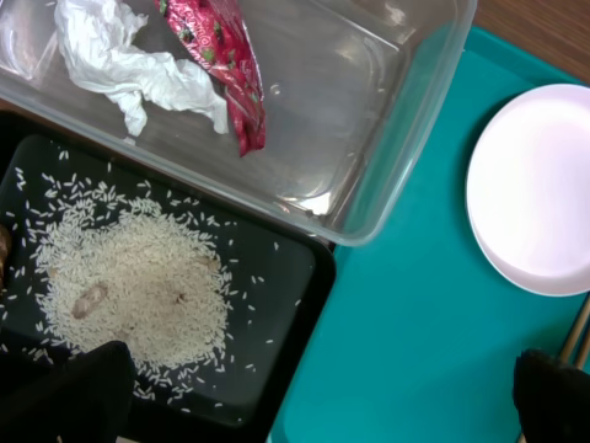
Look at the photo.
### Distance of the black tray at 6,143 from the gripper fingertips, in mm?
321 mm

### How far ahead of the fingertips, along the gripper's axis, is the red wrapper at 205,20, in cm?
24.5 cm

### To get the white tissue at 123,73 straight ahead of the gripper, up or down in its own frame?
up

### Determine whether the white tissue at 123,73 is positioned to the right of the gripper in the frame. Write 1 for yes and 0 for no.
0

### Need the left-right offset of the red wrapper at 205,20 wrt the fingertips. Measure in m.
0.086 m left

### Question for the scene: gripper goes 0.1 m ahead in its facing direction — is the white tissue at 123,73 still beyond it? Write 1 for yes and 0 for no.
1

